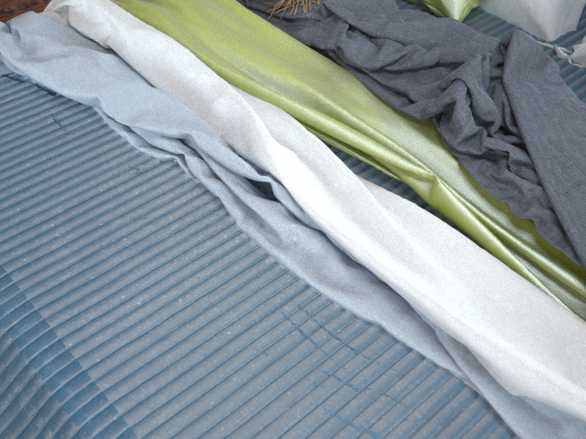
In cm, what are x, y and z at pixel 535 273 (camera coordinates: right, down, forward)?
(45, 10, 150)

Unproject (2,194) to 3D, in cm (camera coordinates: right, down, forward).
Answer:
(-59, -5, 162)

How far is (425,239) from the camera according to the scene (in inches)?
60.4

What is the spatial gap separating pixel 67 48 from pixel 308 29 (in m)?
0.59

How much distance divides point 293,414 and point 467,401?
28 centimetres

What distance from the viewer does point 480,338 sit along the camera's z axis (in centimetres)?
130

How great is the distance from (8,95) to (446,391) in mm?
1194

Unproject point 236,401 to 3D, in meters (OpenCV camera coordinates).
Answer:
(-0.09, 0.28, 1.32)

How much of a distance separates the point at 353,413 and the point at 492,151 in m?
0.62

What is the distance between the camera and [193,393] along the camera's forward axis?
1.33 meters

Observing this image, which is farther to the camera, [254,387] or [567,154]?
[567,154]

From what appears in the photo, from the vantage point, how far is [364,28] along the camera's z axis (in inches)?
75.2

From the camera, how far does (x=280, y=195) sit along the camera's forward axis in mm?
1558

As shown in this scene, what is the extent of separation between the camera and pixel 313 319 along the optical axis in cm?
144

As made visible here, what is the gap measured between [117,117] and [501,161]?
0.83m

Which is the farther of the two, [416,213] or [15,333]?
[416,213]

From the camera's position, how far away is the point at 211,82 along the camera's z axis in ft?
5.98

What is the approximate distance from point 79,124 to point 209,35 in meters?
0.39

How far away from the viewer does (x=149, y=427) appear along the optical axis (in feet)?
4.21

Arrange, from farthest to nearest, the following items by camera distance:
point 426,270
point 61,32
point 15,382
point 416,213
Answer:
1. point 61,32
2. point 416,213
3. point 426,270
4. point 15,382

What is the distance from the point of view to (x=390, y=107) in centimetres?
178

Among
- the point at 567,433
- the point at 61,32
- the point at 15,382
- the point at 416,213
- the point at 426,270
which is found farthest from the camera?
the point at 61,32

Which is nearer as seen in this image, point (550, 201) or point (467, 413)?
point (467, 413)
